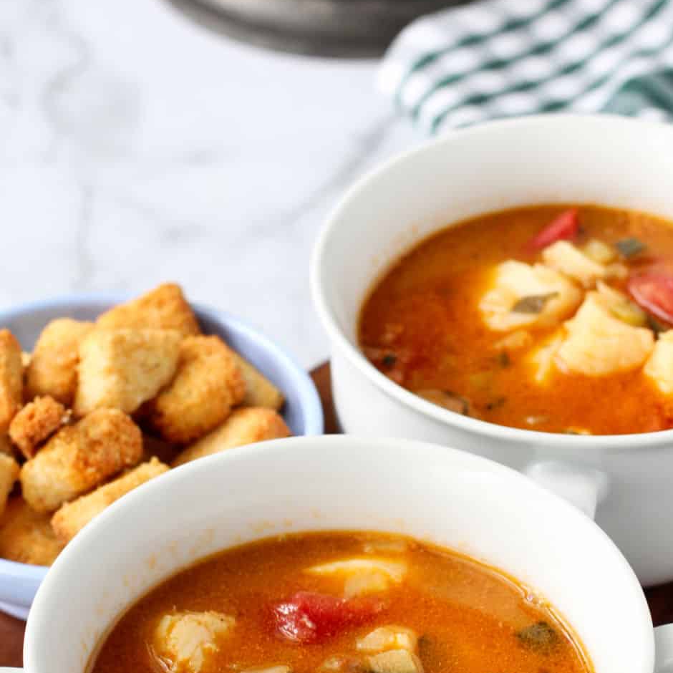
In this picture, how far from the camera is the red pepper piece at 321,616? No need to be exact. 19 inches.
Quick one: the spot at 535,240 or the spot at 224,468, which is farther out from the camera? The spot at 535,240.
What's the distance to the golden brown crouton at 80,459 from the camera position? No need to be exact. 21 inches.
